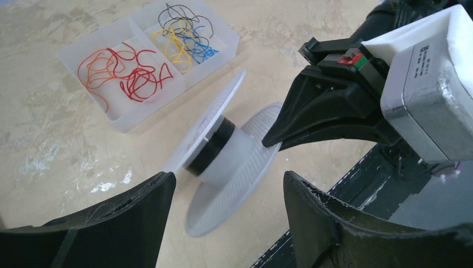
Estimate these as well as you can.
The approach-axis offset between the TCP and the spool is 0.082 m.
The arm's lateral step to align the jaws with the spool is 0.013 m to the left.
